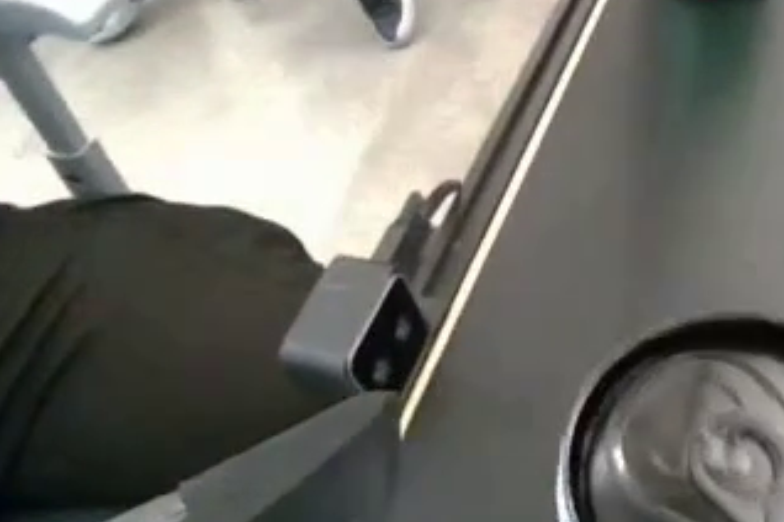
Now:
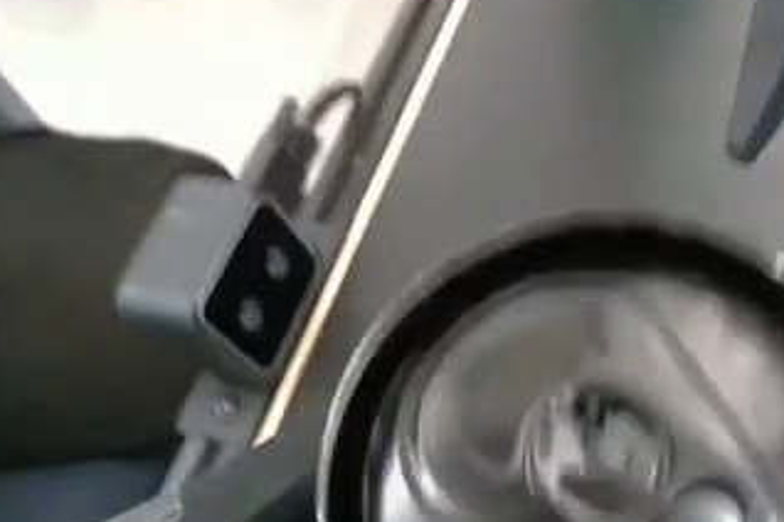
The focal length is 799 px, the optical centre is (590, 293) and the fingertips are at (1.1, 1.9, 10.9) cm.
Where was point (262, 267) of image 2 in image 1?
[393, 331]
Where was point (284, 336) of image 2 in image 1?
[403, 388]
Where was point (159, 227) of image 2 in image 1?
[314, 295]
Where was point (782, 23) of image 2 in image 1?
out of view
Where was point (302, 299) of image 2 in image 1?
[416, 360]
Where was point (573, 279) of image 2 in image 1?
[712, 354]
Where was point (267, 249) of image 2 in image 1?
[397, 317]
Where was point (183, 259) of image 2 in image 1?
[337, 323]
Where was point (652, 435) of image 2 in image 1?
[767, 453]
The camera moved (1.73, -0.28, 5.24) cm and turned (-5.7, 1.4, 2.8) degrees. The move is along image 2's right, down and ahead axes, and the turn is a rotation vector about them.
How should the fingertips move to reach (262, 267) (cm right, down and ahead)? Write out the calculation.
Same point in image 1: (393, 331)
Lens distortion: small
Corrected for the turn = (393, 331) rotated by (5.7, -1.4, -2.8) degrees = (372, 262)
Disparity in x = 372 - 262 = 110 px
Pixels from centre = 372 - 590 = -218 px
Depth = (focal length * move right - pixels from centre * move ahead) / disparity = (799 * 1.73 - (-218) * 5.24) / 110 = (1382.27 - (-1142.32)) / 110 = 2524.59 / 110 = 23.0 cm
Right of the camera = (x - centre x) * depth / focal length = (262 - 590) * 23.0 / 799 = -9.4 cm
Down from the camera = (y - centre y) * depth / focal length = (267 - 293) * 23.0 / 799 = -0.7 cm
From the fingertips = (right, down, depth) - fingertips = (-9.4, -0.7, 23.0) - (1.1, 1.9, 10.9) = (-10.5, -2.6, 12.1) cm
Between the fingers? no
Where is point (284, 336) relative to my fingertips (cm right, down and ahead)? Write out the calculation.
Same point in image 1: (403, 388)
Lens distortion: small
Corrected for the turn = (403, 388) rotated by (5.7, -1.4, -2.8) degrees = (387, 318)
Disparity in x = 387 - 284 = 103 px
Pixels from centre = 387 - 590 = -203 px
Depth = (focal length * move right - pixels from centre * move ahead) / disparity = (799 * 1.73 - (-203) * 5.24) / 103 = (1382.27 - (-1063.72)) / 103 = 2445.99 / 103 = 23.7 cm
Right of the camera = (x - centre x) * depth / focal length = (284 - 590) * 23.7 / 799 = -9.1 cm
Down from the camera = (y - centre y) * depth / focal length = (336 - 293) * 23.7 / 799 = 1.3 cm
From the fingertips = (right, down, depth) - fingertips = (-9.1, 1.3, 23.7) - (1.1, 1.9, 10.9) = (-10.2, -0.6, 12.8) cm
Between the fingers? no
